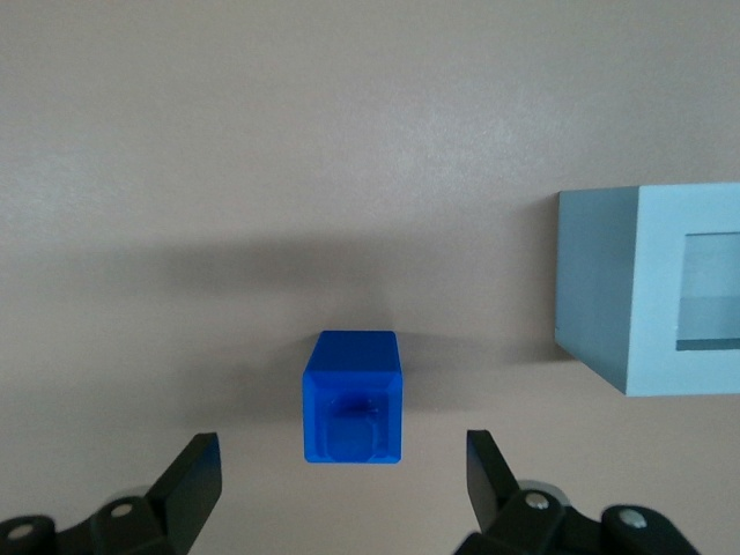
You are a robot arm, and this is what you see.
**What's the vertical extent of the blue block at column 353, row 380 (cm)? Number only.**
8.0

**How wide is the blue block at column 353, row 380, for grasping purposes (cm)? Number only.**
4.4

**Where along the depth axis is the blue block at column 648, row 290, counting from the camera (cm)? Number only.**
18.4

